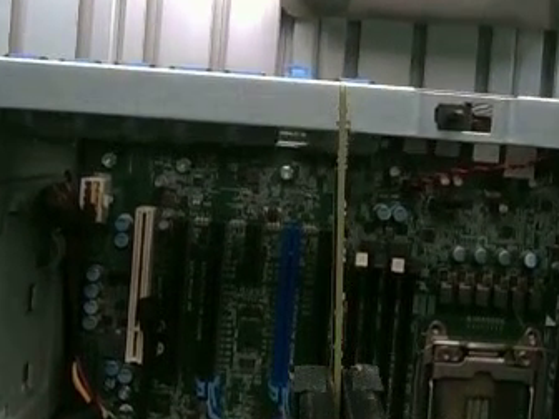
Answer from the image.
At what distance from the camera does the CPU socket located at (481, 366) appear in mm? Seen from the camera, the CPU socket located at (481, 366) lies at a depth of 376 mm.
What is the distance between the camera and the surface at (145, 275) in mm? The camera sees the surface at (145, 275) at a depth of 359 mm.
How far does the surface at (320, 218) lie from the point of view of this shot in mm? From the lens, the surface at (320, 218) is about 373 mm away.
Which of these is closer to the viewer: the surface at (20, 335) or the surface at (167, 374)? Between the surface at (20, 335) and the surface at (167, 374), the one that comes first in depth is the surface at (20, 335).
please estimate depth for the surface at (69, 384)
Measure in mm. In camera coordinates, the surface at (69, 384) has a depth of 357 mm.
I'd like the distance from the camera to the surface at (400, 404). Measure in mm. Along the camera's viewing axis, the surface at (400, 404) is 379 mm out.
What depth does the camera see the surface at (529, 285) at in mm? The range from the camera to the surface at (529, 285) is 377 mm.
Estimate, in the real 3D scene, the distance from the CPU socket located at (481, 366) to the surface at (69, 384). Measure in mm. The actual distance between the CPU socket located at (481, 366) and the surface at (69, 384) is close to 229 mm.
